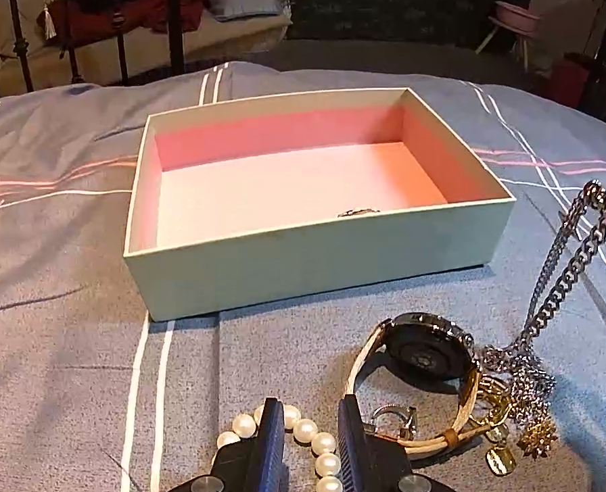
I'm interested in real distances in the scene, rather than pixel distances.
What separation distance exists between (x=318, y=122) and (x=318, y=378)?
0.668 feet

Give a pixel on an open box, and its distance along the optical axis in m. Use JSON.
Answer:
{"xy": [313, 253], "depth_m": 0.198}

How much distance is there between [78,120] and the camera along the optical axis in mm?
383

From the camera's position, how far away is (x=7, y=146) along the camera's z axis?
1.147 feet

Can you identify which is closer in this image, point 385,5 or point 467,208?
point 467,208

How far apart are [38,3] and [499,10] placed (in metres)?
2.658

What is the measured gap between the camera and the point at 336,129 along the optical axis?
32.0 centimetres

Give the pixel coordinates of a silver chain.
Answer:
(563, 280)

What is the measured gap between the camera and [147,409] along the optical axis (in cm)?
16.7

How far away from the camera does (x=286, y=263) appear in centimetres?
19.8

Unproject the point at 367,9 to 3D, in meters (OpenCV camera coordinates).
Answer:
(0.379, -1.466, 2.237)

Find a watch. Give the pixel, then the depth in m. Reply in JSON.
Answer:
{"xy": [425, 355], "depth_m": 0.168}

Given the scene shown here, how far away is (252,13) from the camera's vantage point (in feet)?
4.207

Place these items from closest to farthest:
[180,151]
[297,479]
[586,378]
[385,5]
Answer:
[297,479] < [586,378] < [180,151] < [385,5]

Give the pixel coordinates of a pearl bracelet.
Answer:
(323, 483)

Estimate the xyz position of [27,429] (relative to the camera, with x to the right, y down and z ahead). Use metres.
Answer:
(-0.130, 0.080, 0.148)

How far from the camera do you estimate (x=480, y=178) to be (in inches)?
9.09

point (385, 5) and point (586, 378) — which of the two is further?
point (385, 5)

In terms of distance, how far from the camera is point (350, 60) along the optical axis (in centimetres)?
205.2

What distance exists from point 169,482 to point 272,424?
2.94 inches

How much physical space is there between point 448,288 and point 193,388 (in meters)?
0.147
